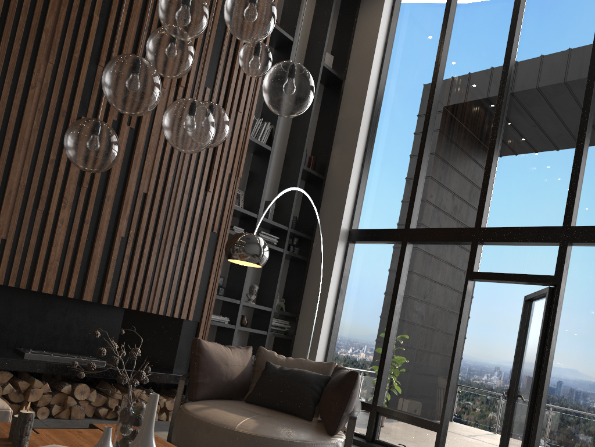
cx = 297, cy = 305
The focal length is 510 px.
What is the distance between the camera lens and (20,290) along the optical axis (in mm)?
4510

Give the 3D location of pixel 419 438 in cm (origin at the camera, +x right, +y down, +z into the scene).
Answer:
(129, 139, 538)

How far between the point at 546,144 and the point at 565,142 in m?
0.18

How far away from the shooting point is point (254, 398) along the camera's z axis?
4.32m

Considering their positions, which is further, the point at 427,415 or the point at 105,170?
the point at 427,415

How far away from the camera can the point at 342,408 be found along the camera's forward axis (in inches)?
148

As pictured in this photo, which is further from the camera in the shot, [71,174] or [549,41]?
[549,41]

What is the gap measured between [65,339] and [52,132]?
6.12ft

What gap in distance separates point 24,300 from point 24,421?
8.92 ft

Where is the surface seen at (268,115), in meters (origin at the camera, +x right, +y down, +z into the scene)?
(-0.35, -2.30, 6.14)

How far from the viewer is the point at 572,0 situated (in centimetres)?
510

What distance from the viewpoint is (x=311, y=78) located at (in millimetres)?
2246

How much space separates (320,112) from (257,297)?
269 centimetres

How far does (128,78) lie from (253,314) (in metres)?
4.57

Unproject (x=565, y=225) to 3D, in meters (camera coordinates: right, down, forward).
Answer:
(2.45, -0.74, 4.67)

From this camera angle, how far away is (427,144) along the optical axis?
593 cm

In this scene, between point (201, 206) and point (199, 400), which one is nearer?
point (199, 400)

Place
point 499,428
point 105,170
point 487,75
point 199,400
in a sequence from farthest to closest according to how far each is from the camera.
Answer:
point 499,428 → point 487,75 → point 199,400 → point 105,170

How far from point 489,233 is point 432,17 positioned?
3.06 meters

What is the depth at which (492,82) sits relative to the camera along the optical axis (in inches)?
219

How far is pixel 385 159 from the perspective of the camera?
21.0 ft

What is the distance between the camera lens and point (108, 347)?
2436 millimetres

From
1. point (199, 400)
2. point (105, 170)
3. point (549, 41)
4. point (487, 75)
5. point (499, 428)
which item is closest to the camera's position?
point (105, 170)
